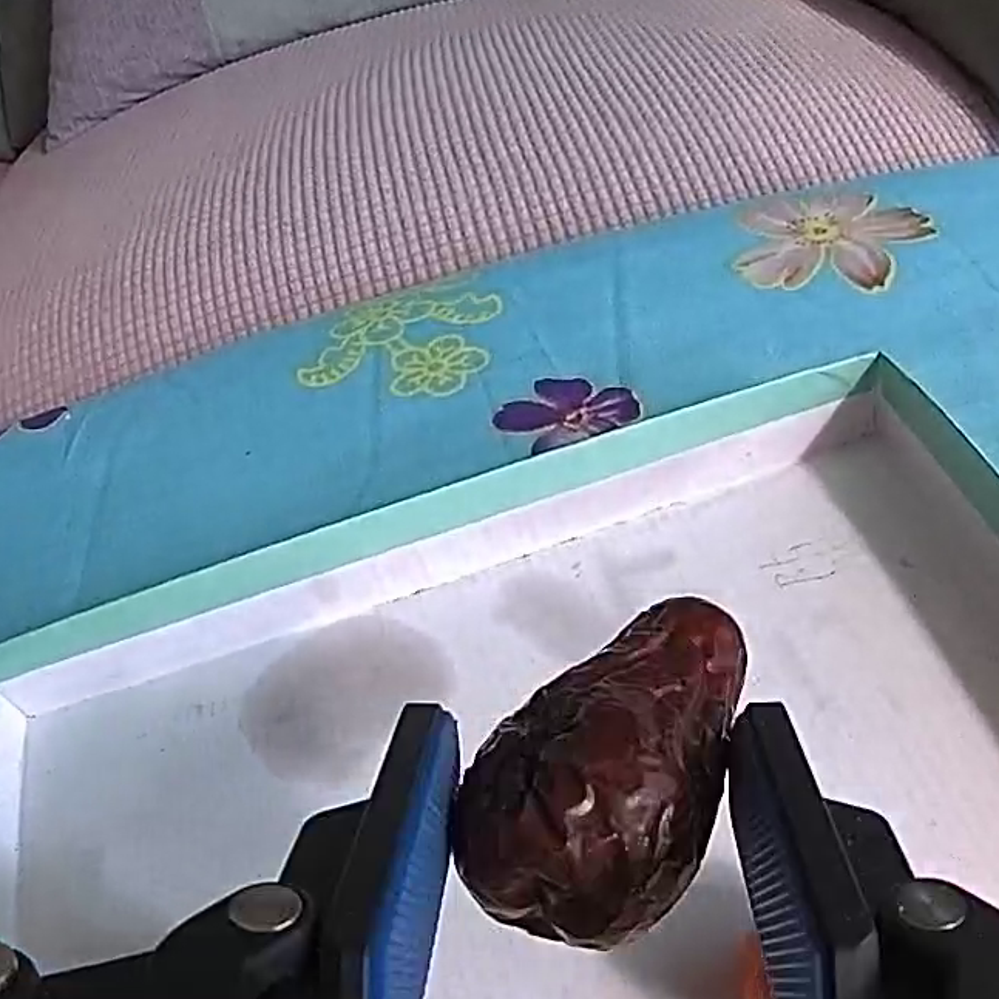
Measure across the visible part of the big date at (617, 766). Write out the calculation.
True size ≈ 3.0 cm
Endpoints: (493, 731), (722, 797)
Size in pixels = √((722 - 493)² + (797 - 731)²) = 238 px
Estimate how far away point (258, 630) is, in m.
0.264
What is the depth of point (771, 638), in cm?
23.9
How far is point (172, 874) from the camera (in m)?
0.217
